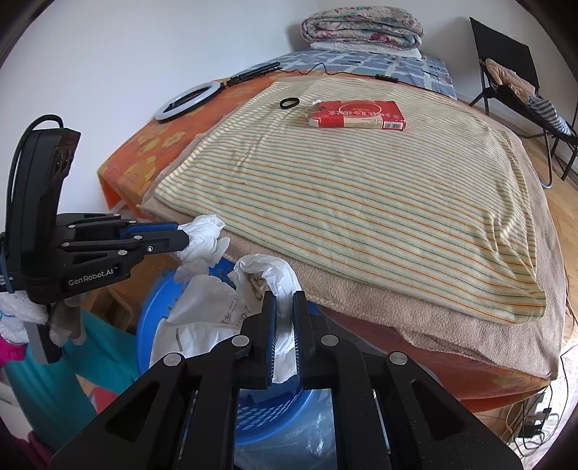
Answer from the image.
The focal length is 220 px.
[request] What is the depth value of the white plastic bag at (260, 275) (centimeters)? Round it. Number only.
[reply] 12
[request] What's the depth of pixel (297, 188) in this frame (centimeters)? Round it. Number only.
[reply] 25
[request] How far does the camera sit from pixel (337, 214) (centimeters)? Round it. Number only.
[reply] 22
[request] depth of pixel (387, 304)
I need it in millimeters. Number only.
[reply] 161
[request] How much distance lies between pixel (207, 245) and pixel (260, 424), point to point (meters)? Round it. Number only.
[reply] 0.21
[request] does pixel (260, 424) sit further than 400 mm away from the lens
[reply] no
